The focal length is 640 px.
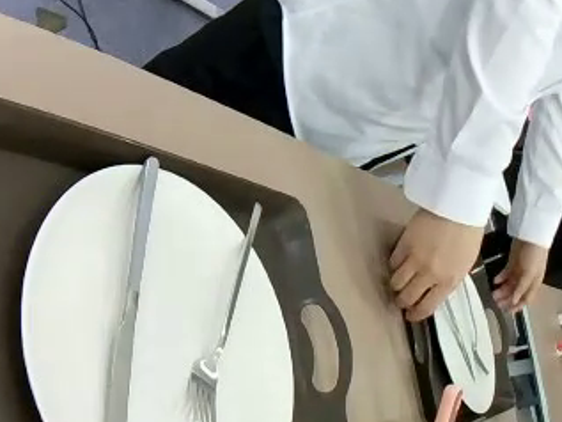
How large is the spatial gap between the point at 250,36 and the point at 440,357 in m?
0.506

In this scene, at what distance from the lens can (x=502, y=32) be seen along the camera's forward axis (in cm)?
62.1

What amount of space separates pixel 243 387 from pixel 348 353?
14.9 centimetres

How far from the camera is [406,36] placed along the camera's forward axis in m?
0.747

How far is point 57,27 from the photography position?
5.120ft

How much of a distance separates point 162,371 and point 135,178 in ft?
0.440

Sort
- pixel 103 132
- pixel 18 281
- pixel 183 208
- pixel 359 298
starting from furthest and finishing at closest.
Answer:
pixel 359 298, pixel 183 208, pixel 103 132, pixel 18 281

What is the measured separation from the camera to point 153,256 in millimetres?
443

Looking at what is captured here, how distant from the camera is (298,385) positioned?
562 mm

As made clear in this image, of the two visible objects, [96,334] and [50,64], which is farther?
[50,64]

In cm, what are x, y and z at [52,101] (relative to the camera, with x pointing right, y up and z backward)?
(-16.0, 7.9, -43.1)

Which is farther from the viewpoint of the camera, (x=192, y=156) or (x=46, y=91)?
(x=192, y=156)

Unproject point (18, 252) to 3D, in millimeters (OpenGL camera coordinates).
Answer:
(-159, -22, -369)

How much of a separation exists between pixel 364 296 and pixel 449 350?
241 mm

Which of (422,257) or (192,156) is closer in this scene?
(192,156)

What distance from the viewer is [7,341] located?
0.340 metres

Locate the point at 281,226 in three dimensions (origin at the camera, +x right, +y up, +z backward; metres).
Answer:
(0.000, -0.014, -0.605)

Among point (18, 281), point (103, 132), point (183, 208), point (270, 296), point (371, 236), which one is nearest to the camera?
point (18, 281)

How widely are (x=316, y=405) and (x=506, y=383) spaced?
69.7cm

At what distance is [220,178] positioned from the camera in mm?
523

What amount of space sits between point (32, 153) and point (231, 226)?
0.179 meters

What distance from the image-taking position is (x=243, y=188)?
21.57 inches

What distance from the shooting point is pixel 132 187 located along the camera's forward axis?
0.439 meters
